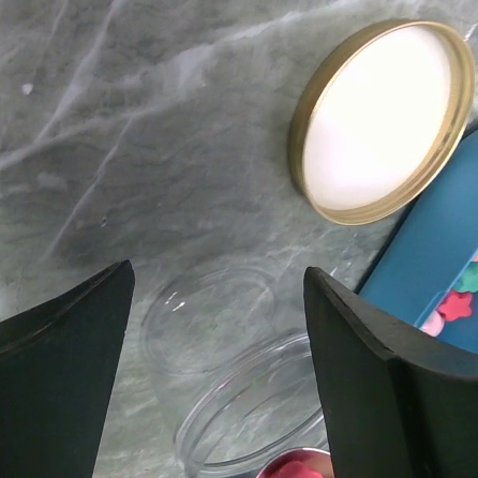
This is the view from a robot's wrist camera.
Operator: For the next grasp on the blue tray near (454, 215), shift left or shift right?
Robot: right
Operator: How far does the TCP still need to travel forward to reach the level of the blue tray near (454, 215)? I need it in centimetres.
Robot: 4.4
